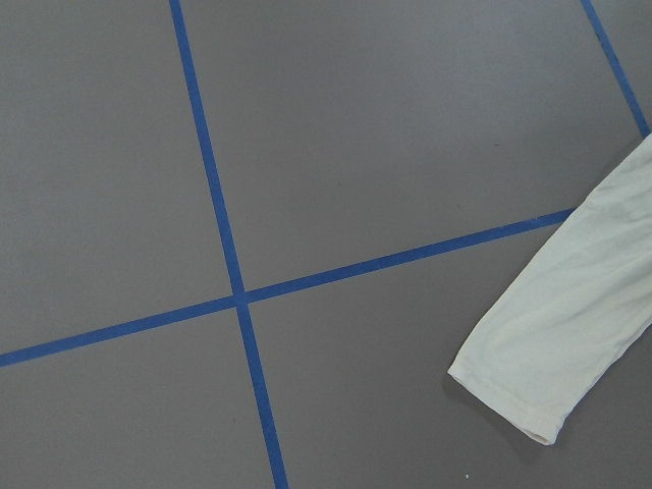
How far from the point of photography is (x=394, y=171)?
42.6 cm

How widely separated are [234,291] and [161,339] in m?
0.070

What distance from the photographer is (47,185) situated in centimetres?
41.4

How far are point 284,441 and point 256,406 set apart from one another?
35 millimetres

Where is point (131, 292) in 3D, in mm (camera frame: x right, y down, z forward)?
(-161, 38, 393)

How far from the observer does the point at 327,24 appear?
1.512ft

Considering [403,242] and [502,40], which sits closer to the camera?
[403,242]

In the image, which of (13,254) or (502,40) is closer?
(13,254)

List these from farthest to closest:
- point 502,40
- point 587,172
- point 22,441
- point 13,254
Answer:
point 502,40, point 587,172, point 13,254, point 22,441

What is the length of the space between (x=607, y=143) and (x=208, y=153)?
36.7cm

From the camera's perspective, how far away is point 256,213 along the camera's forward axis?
16.27 inches

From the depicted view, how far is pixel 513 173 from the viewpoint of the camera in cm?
42.9

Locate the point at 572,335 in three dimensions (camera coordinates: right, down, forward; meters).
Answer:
(0.203, 0.073, 0.391)

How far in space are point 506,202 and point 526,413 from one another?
0.178 metres

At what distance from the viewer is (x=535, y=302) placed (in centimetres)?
39.8

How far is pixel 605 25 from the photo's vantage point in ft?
1.542

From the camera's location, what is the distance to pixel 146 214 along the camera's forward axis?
0.410 meters

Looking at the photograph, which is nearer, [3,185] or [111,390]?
[111,390]

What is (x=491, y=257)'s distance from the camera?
0.410m

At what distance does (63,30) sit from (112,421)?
1.192 feet

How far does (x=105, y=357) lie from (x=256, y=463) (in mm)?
147

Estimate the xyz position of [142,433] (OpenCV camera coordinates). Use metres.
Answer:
(-0.143, 0.145, 0.368)

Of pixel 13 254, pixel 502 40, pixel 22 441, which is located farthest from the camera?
pixel 502 40
